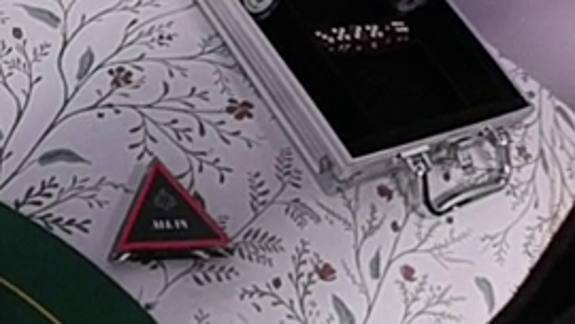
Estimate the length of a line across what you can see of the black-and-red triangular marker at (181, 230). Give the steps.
True size ~ 5.5 cm
Opposite edges: (130, 207), (227, 251)
Apparent size = sqrt((227 - 130)**2 + (251 - 207)**2) = 107 px
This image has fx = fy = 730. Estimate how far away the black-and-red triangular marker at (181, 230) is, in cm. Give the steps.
Depth = focal length * true size / apparent size = 730 * 5.5 / 107 = 37.5 cm
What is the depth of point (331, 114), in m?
0.45
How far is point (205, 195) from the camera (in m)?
0.40
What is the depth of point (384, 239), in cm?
42.6
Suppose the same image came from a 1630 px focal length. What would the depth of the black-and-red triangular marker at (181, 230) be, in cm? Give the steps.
Depth = focal length * true size / apparent size = 1630 * 5.5 / 107 = 83.8 cm
